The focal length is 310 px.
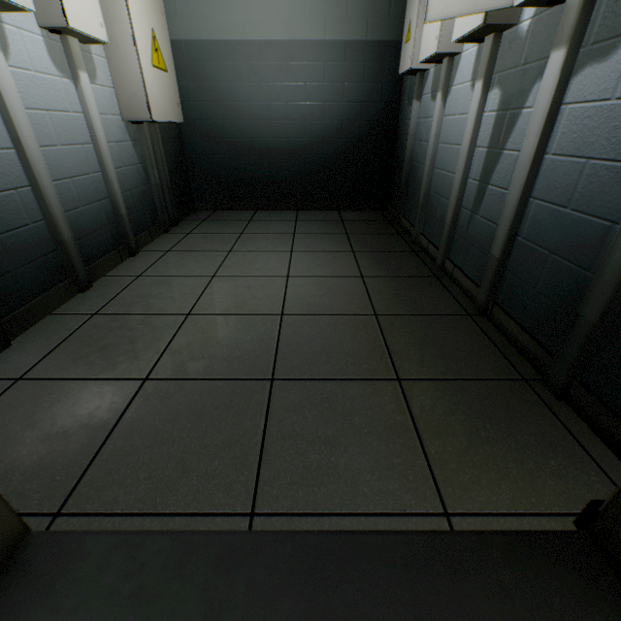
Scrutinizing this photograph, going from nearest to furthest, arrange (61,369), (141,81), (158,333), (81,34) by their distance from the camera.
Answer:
1. (61,369)
2. (158,333)
3. (81,34)
4. (141,81)

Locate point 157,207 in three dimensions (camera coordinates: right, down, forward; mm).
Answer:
(-1404, -949, 2852)

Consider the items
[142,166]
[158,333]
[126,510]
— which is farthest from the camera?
[142,166]

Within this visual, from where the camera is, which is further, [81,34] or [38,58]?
[81,34]

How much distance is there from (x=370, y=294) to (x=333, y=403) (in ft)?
2.97

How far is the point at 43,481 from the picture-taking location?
872mm

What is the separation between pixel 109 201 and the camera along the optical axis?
2.18 meters

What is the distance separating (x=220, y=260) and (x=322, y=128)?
6.83 ft

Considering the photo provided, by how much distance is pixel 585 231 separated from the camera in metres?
1.07

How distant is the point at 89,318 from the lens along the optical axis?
1.62 meters

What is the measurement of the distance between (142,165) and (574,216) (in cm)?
293

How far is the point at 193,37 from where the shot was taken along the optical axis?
9.87ft

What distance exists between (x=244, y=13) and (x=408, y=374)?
3.62 metres

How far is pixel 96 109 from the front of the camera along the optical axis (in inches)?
78.0

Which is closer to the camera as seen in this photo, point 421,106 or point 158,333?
point 158,333

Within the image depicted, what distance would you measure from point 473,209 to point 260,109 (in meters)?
2.61

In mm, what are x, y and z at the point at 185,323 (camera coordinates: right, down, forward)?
(-636, 67, 1584)

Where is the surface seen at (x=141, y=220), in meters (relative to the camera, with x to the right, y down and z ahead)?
(-1.41, -0.75, 2.59)

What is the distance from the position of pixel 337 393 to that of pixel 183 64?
366 centimetres

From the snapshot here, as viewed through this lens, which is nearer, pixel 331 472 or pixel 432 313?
pixel 331 472

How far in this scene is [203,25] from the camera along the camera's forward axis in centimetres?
296

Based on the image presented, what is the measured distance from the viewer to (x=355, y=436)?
1.00 metres

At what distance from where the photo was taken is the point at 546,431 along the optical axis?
40.3 inches
